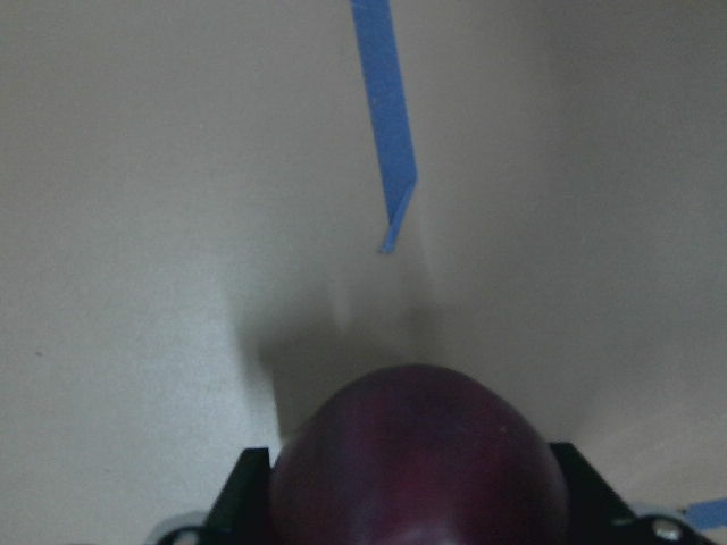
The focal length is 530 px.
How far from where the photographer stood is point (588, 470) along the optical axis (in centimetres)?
12.9

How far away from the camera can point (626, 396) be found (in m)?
0.155

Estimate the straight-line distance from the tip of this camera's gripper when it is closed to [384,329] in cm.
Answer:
4.2

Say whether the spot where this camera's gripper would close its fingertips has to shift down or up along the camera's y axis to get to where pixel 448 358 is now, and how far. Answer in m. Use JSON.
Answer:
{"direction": "up", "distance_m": 0.033}

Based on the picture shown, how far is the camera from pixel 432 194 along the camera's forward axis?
0.478ft

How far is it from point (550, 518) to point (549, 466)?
1.4cm

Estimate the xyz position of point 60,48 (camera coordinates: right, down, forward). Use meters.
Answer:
(-0.082, -0.060, 0.141)

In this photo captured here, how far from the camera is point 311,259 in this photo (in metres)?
0.150

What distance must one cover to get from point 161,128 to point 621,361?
146 millimetres

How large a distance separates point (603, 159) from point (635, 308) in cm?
4.3

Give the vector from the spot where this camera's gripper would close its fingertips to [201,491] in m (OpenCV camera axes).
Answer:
(-0.063, 0.010, 0.004)

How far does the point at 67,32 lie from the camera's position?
140mm

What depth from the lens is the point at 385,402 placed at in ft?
0.436

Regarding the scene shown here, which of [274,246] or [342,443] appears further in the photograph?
[274,246]

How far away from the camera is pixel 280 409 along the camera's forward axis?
6.23 inches

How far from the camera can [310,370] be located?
0.511 feet

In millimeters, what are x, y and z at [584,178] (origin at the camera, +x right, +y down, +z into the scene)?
(60, -26, 144)

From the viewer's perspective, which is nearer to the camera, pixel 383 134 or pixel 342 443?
pixel 342 443

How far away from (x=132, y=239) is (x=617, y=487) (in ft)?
0.530

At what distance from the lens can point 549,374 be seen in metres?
0.154

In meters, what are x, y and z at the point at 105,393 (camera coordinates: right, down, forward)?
(-0.078, 0.036, 0.158)

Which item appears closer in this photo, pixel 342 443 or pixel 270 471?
pixel 342 443

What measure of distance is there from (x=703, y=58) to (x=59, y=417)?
0.209 m

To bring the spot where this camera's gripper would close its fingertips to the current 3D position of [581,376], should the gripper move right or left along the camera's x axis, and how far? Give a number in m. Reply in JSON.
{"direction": "right", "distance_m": 0.051}
